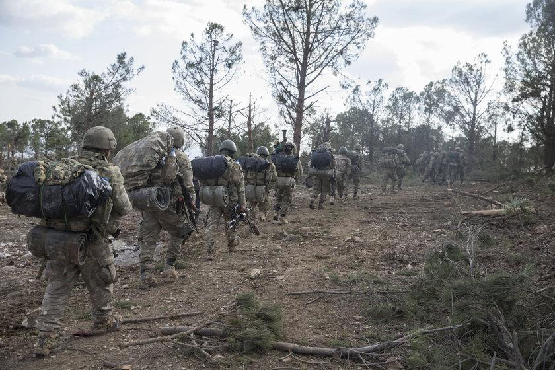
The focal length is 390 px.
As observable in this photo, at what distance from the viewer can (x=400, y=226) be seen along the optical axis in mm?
8891

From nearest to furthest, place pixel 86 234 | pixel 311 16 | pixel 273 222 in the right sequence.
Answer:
pixel 86 234, pixel 273 222, pixel 311 16

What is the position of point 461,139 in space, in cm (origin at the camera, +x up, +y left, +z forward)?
(411, -1671, 3550)

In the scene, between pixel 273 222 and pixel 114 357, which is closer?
pixel 114 357

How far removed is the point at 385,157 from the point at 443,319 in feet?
41.3

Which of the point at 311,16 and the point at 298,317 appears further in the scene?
the point at 311,16

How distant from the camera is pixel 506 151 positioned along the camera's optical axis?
20.7 metres

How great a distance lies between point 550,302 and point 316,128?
71.0 feet

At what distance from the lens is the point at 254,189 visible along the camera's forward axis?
859 cm

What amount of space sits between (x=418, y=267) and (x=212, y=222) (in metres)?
3.27

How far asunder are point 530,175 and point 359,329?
15661 mm

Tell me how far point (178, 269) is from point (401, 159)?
1333cm

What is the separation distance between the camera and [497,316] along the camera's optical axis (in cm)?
286

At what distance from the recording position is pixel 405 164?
17.0 metres

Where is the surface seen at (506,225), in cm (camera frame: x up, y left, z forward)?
(-73, -413, 705)

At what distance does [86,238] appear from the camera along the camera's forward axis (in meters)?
3.26

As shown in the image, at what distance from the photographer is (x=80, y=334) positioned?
3438 mm

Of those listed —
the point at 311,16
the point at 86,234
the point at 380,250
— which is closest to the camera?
the point at 86,234

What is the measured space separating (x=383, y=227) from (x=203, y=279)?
4.94 metres

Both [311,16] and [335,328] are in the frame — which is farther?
[311,16]

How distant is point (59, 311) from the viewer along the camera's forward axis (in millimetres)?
3217

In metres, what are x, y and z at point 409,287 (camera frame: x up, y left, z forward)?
(-1.10, -1.42, 4.20)

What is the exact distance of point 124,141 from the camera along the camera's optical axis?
1934cm
